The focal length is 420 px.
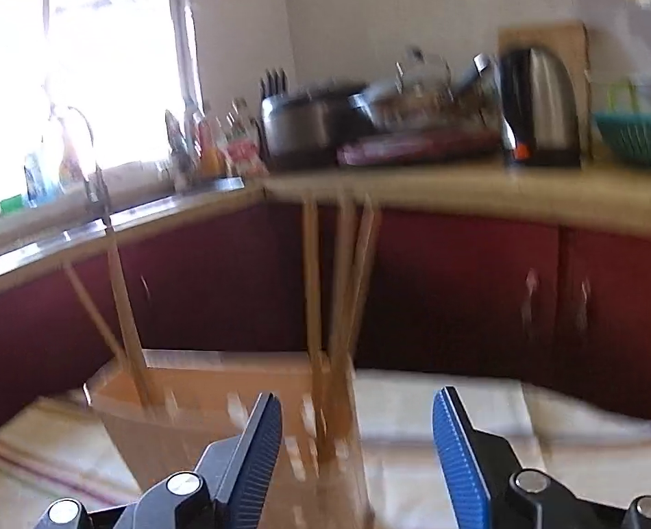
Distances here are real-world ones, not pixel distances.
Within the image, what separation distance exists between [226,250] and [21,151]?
0.857 m

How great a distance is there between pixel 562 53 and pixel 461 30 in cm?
33.8

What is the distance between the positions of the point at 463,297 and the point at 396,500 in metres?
0.406

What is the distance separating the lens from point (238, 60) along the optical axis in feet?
4.986

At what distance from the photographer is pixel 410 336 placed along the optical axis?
77.2 cm

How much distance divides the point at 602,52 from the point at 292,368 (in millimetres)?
1036

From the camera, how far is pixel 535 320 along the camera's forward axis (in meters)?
0.547

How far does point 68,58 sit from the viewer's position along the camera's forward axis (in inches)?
46.87

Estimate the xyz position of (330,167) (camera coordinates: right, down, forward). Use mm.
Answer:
(11, -252, 1073)

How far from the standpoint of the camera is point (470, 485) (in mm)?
76

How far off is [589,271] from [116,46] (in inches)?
64.92

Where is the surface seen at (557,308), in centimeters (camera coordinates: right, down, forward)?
(32.2, 5.7, 52.0)

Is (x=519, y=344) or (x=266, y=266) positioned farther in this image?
(x=266, y=266)

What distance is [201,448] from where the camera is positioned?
0.223 metres

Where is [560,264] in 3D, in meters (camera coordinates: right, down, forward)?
(0.313, -0.005, 0.501)

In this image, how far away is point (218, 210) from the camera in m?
0.941

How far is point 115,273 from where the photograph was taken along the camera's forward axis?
28.6cm

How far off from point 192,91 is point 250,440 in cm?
164.0

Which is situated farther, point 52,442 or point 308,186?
point 308,186

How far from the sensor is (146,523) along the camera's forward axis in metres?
0.061

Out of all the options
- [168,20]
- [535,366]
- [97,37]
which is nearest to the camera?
[535,366]

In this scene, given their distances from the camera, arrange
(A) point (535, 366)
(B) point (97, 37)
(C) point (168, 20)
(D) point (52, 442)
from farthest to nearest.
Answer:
(C) point (168, 20) → (B) point (97, 37) → (A) point (535, 366) → (D) point (52, 442)

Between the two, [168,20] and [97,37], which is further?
[168,20]
